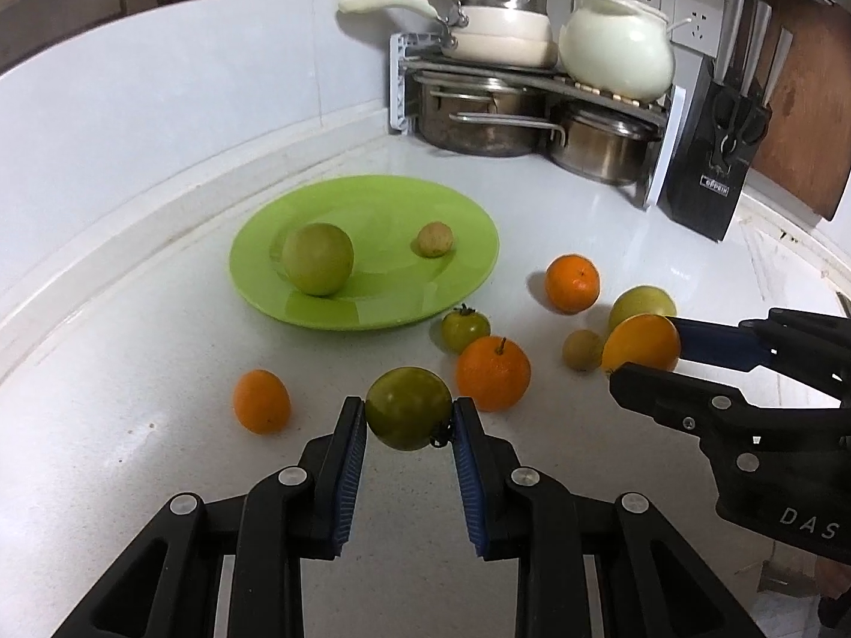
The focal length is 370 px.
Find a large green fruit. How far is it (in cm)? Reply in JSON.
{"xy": [317, 257], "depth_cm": 23.1}
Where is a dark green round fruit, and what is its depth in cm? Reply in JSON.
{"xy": [410, 400], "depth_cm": 11.0}
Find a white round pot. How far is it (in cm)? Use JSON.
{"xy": [614, 40], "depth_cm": 27.6}
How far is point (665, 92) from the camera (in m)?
0.307
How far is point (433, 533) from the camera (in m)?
0.148
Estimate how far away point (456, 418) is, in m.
0.110
